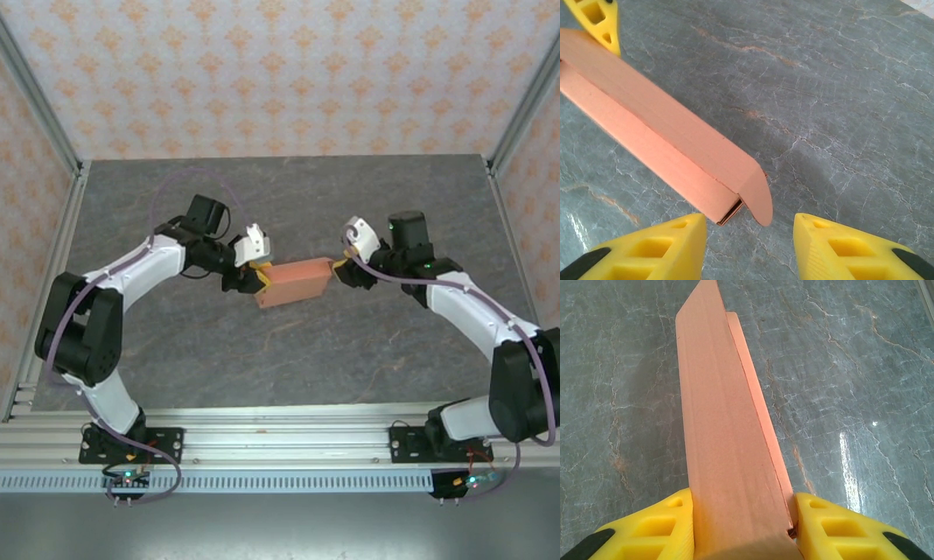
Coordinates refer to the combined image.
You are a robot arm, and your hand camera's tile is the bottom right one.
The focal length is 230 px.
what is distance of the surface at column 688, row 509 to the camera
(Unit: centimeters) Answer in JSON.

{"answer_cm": 7.7}

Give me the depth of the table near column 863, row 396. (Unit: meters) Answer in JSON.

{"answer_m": 0.256}

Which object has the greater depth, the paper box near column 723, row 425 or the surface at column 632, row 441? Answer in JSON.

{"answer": "surface at column 632, row 441"}

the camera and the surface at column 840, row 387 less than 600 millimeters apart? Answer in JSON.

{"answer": true}

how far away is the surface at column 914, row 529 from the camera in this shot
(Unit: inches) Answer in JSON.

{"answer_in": 7.8}

